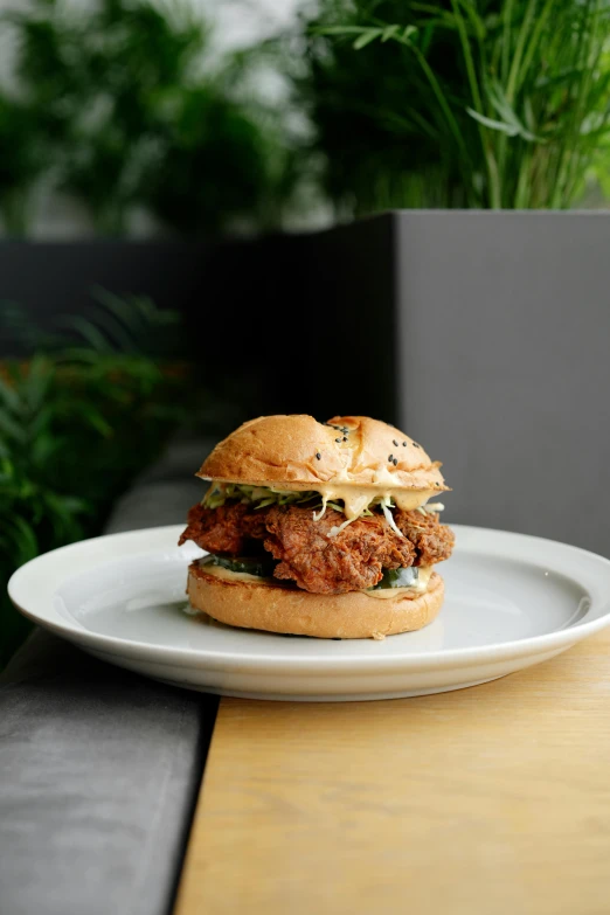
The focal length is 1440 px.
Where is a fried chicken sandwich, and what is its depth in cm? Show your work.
Position in the image: (319, 529)
Edges: (188, 522), (452, 536)
Apparent span = sqrt((452 - 188)**2 + (536 - 522)**2) = 264 px
Actual span ~ 11.8 cm
Depth = focal length * actual span / apparent span = 1440 * 11.8 / 264 = 64.4 cm
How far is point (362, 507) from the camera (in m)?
0.64
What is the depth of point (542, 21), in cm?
77.8
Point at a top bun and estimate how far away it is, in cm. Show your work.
Position in the image: (323, 455)
Edges: (213, 452), (439, 464)
Apparent span = sqrt((439 - 213)**2 + (464 - 452)**2) = 226 px
Actual span ~ 10.3 cm
Depth = focal length * actual span / apparent span = 1440 * 10.3 / 226 = 65.6 cm
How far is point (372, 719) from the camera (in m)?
0.57
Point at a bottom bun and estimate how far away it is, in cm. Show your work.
Position in the image: (311, 609)
Edges: (189, 597), (435, 616)
Apparent span = sqrt((435 - 189)**2 + (616 - 597)**2) = 247 px
Actual span ~ 10.8 cm
Depth = focal length * actual span / apparent span = 1440 * 10.8 / 247 = 63.0 cm
